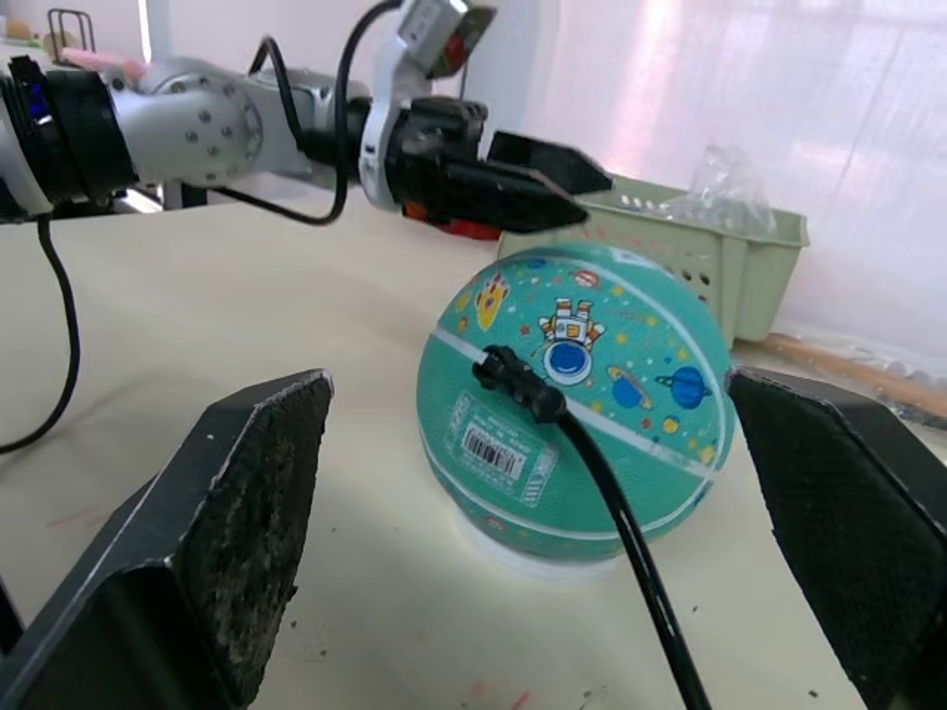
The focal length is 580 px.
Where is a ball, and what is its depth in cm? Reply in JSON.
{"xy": [613, 332], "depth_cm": 26.4}
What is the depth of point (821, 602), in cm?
7.5
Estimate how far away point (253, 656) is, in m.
0.070
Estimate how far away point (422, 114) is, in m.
0.280
